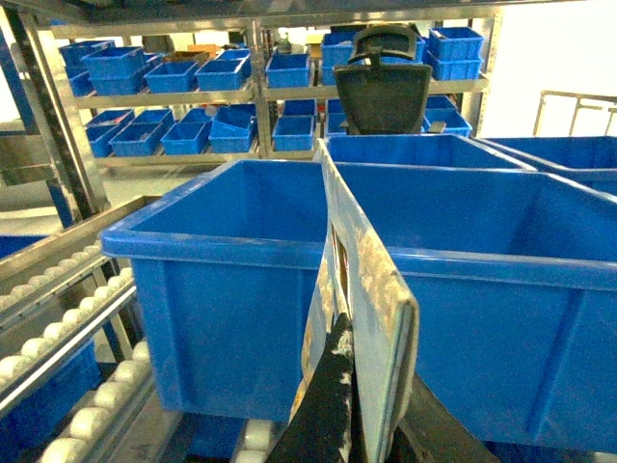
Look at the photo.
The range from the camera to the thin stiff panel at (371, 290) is 8.0 centimeters.
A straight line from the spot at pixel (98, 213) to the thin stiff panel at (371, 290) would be 104.0 centimeters long.
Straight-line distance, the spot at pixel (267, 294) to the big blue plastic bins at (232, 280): 2.7 centimeters.
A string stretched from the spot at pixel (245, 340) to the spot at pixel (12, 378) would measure 35.2 centimeters.
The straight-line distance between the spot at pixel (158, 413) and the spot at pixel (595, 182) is 68.2 centimeters.
